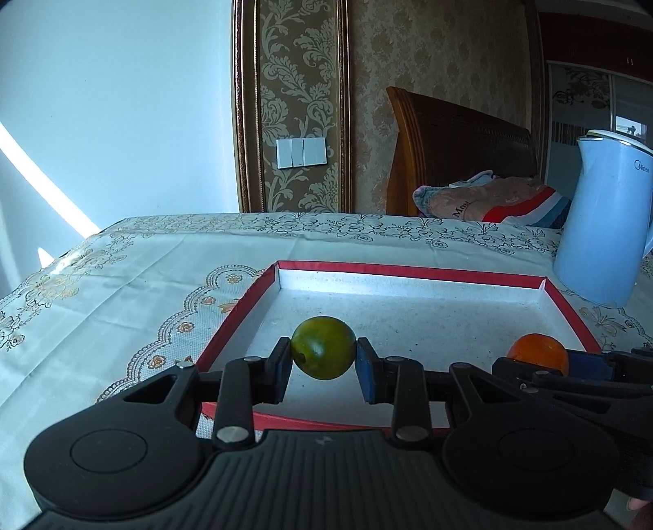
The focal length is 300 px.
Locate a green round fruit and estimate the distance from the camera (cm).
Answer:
(323, 347), 13.9 cm

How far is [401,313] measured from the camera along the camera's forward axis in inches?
11.57

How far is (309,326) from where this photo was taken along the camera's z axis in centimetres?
14.7

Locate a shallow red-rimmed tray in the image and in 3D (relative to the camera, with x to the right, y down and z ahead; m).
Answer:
(408, 272), at (0.089, 0.001, 0.311)

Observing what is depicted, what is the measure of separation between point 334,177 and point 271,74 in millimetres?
412

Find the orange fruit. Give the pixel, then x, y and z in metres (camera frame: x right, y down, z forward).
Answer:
[539, 352], at (0.124, 0.046, 0.139)

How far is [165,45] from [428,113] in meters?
1.04

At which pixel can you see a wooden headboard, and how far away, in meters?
(461, 151), 1.288 meters

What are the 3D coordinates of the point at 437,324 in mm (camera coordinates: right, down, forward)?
(110, 51, 277)

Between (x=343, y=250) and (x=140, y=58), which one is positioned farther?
(x=140, y=58)

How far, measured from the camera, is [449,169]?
1.23 metres

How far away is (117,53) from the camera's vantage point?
523 mm

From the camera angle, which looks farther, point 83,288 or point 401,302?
point 83,288

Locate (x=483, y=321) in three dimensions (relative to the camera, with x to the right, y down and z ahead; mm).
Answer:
(162, 51, 275)

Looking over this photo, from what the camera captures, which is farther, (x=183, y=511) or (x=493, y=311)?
(x=493, y=311)

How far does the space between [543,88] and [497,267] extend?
307.1 centimetres

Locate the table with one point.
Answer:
[122, 261]

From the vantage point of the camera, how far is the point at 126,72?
22.17 inches

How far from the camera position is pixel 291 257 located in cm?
41.9

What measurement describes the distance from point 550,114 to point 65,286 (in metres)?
3.89

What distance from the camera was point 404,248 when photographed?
0.45 meters

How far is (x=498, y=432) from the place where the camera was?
0.05 m
